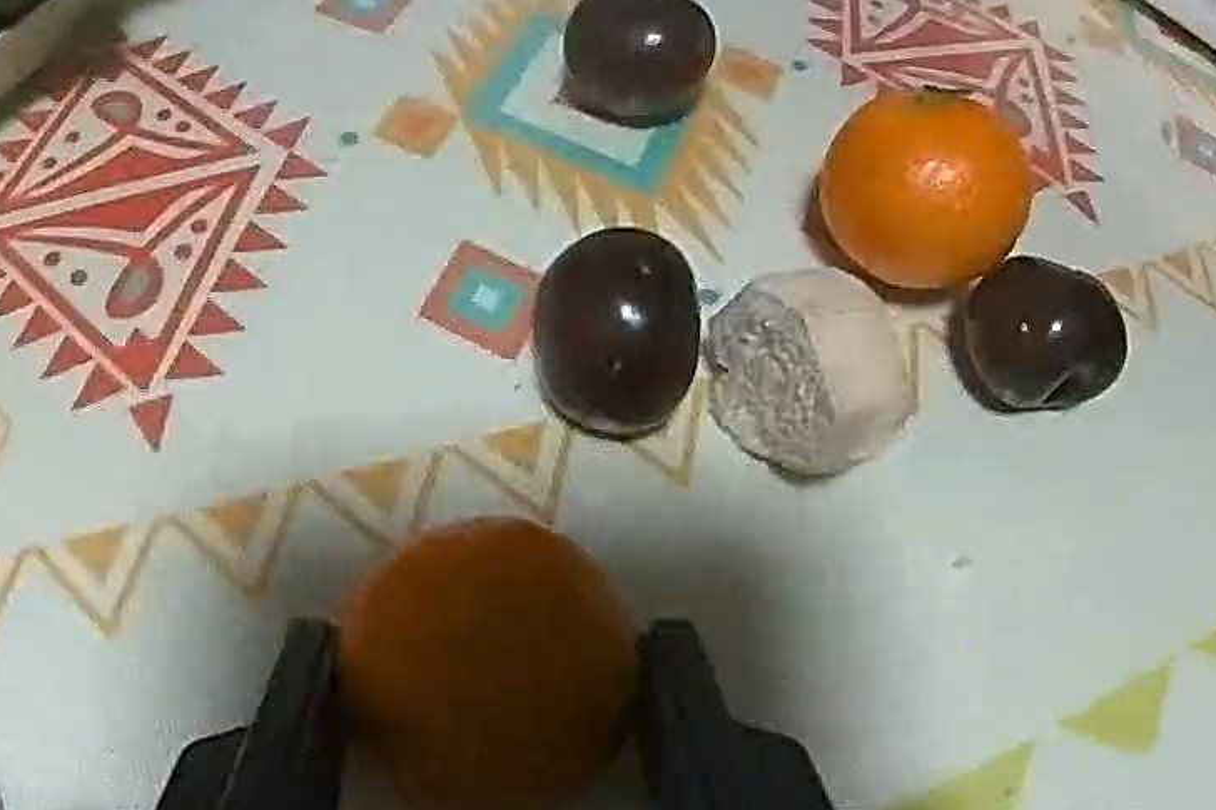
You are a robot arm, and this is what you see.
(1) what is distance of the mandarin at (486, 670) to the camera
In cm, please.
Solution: 10.6
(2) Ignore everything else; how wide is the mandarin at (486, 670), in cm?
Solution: 3.2
